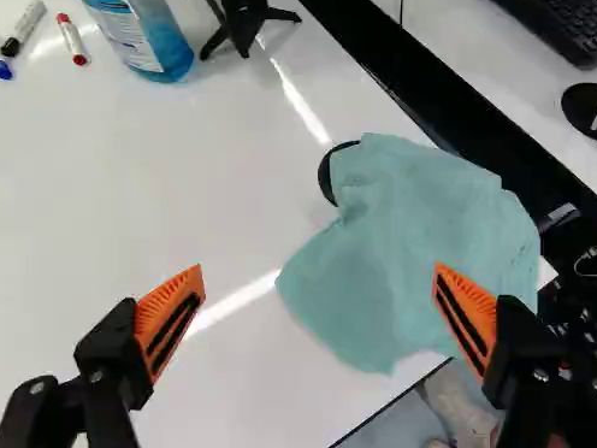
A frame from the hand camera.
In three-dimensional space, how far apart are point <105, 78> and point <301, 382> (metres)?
roughly 0.449 metres
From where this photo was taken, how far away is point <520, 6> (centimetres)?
It's 35.0 centimetres away.
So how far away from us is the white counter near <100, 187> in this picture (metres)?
The depth is 0.333 metres.
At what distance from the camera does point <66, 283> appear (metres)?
Depth: 0.296 metres.
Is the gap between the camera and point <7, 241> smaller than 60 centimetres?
yes
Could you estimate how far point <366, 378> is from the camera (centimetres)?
It's roughly 24.3 centimetres from the lens.
